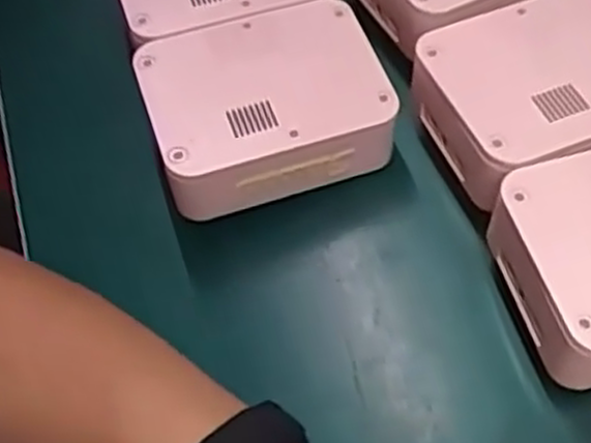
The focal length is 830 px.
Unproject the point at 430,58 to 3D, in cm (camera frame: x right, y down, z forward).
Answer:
(7.1, -8.6, 43.4)

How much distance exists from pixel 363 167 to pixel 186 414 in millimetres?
170

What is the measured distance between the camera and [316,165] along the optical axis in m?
0.44

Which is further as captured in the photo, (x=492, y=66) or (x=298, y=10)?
(x=298, y=10)

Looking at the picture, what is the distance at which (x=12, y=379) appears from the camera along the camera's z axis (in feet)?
1.22

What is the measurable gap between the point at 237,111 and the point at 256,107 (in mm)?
12

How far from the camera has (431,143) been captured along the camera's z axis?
45.5 centimetres

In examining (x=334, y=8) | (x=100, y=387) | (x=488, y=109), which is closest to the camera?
(x=100, y=387)

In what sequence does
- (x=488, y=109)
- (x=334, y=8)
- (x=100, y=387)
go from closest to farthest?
(x=100, y=387)
(x=488, y=109)
(x=334, y=8)

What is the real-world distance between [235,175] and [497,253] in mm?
138

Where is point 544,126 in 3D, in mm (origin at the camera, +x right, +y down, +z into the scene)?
(122, -46, 401)

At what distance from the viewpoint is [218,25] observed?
472 millimetres

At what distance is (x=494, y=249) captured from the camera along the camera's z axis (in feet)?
1.35

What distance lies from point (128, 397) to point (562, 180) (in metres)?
0.22

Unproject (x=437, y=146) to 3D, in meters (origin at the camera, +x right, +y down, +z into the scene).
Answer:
(0.077, -0.041, 0.445)

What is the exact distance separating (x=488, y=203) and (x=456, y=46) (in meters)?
0.09

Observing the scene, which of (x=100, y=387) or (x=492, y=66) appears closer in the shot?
(x=100, y=387)

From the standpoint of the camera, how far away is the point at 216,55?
46.4 cm

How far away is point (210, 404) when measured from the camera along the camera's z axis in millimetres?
366

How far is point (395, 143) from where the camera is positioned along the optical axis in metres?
0.47

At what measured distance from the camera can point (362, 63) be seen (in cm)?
45.0

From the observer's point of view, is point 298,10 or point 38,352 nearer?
point 38,352

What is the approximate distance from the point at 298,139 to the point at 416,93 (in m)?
0.08
